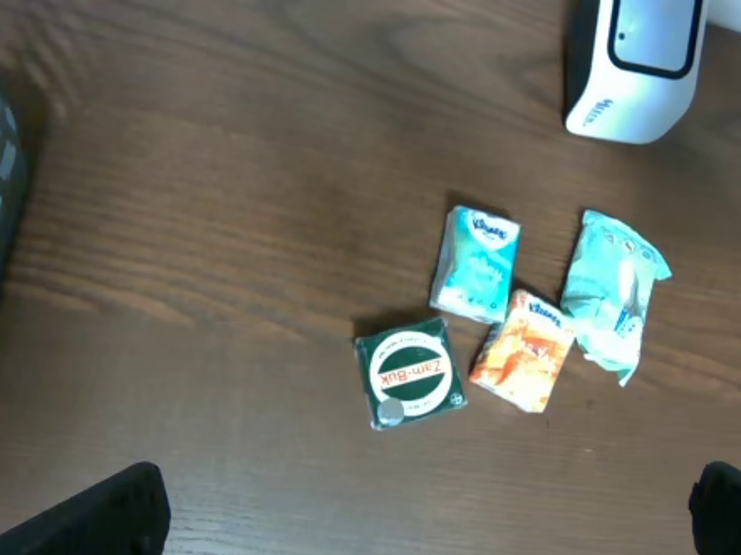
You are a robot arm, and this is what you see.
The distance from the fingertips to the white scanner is 412 millimeters.
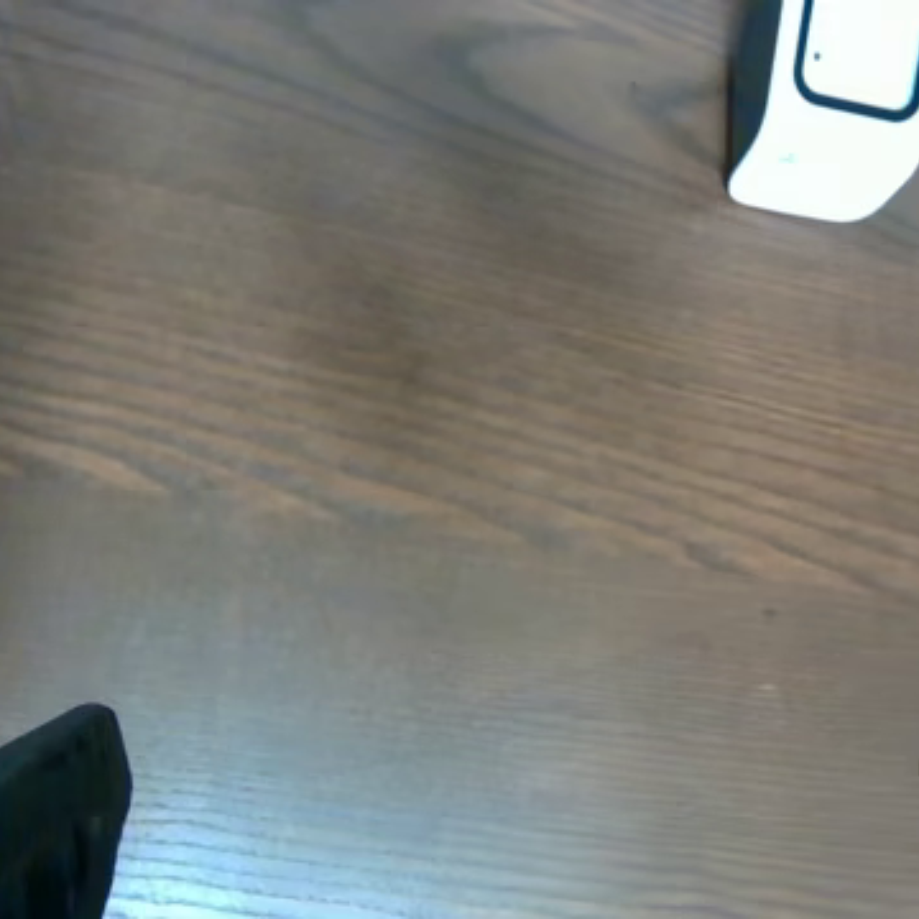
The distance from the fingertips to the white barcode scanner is 405 millimeters.
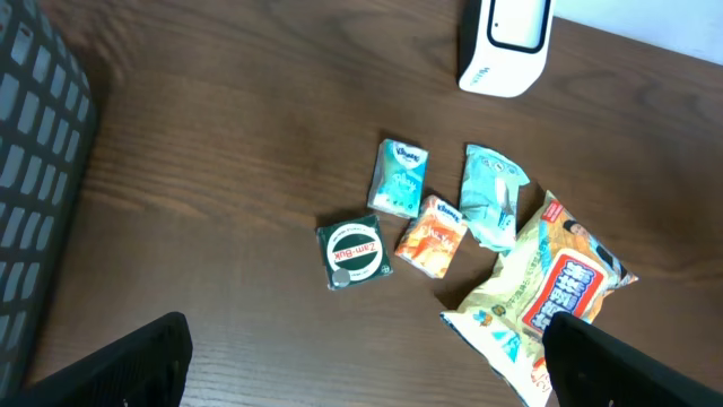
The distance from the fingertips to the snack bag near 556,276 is 334 millimeters.
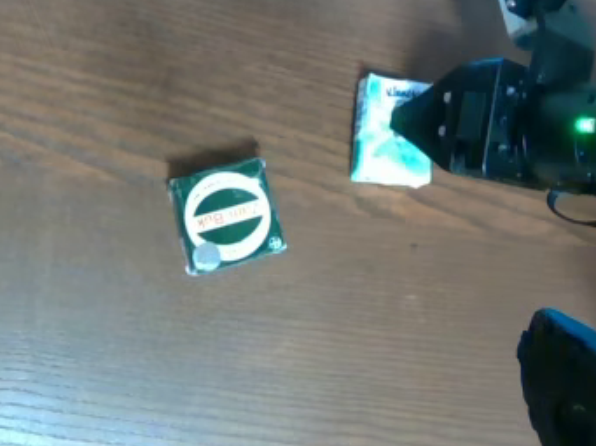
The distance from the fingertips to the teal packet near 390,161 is 330 millimeters.
